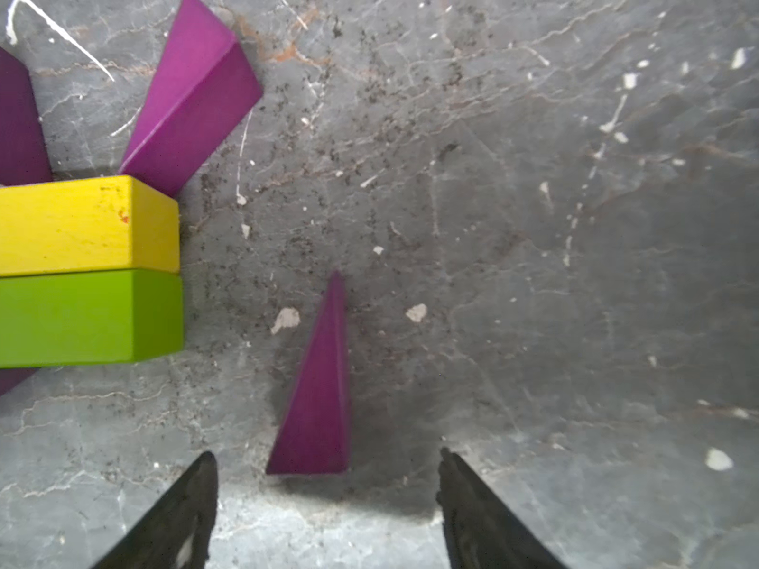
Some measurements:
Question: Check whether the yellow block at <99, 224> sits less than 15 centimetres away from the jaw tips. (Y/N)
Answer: Y.

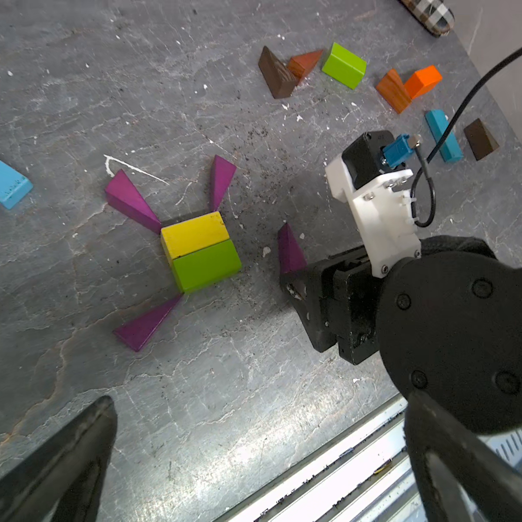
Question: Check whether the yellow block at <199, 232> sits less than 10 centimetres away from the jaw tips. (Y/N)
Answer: N.

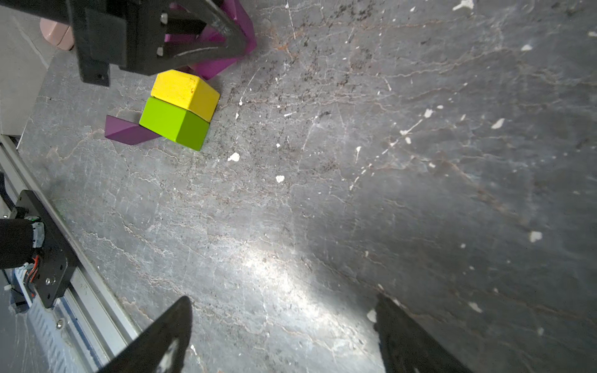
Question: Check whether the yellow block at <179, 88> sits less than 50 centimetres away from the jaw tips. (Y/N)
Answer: Y.

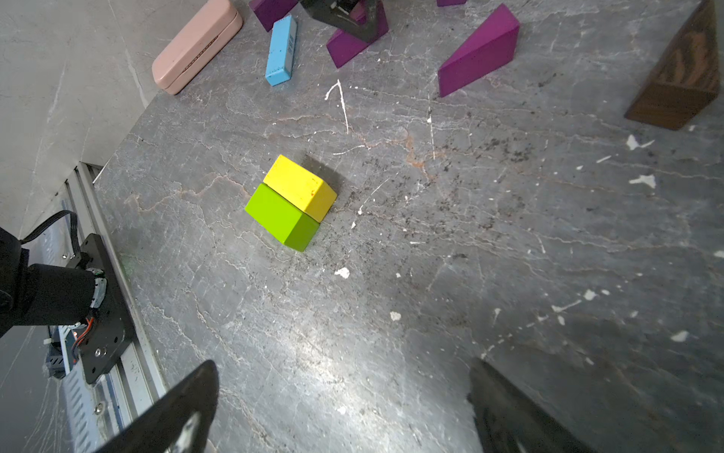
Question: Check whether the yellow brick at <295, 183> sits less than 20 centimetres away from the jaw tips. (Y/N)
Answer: Y.

